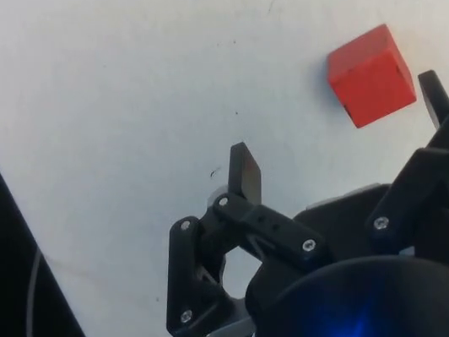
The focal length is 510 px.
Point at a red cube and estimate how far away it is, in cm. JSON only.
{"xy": [370, 79], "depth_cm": 37.3}
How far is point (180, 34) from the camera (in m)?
0.42
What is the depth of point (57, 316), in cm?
94.9
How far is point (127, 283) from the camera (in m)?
0.62
